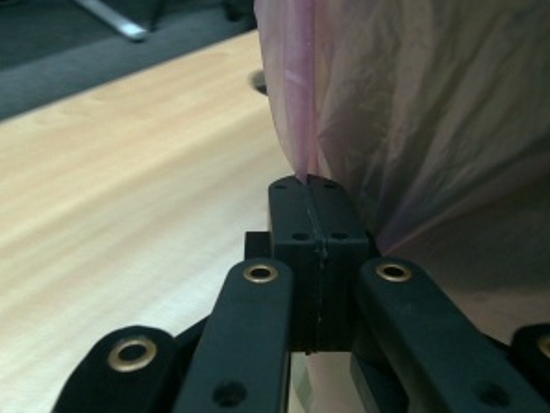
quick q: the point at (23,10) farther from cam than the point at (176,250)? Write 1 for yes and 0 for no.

1

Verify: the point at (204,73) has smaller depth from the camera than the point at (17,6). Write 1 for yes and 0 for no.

1

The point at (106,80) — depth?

1.420 metres.

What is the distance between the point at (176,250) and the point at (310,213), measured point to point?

0.157 metres.

